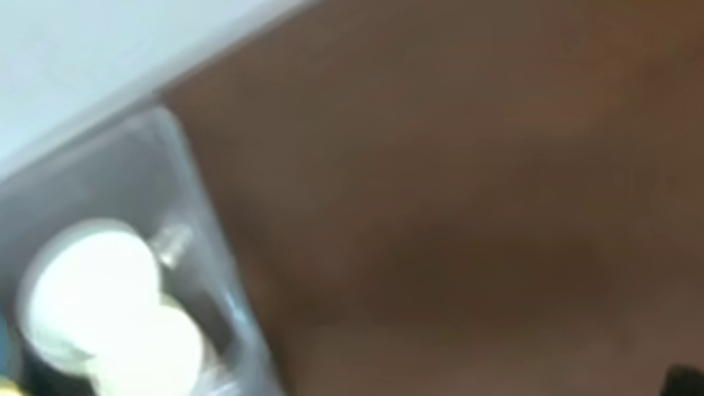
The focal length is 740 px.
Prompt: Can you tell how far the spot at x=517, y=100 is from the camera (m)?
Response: 0.673 m.

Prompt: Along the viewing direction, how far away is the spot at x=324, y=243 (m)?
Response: Maybe 0.639 m.

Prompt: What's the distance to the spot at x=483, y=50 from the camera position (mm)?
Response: The spot at x=483, y=50 sits about 721 mm away.

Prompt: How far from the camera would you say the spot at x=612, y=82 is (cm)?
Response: The spot at x=612, y=82 sits about 65.4 cm away.

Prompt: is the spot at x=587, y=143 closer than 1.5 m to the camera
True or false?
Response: true

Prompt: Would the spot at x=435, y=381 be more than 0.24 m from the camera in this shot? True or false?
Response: true

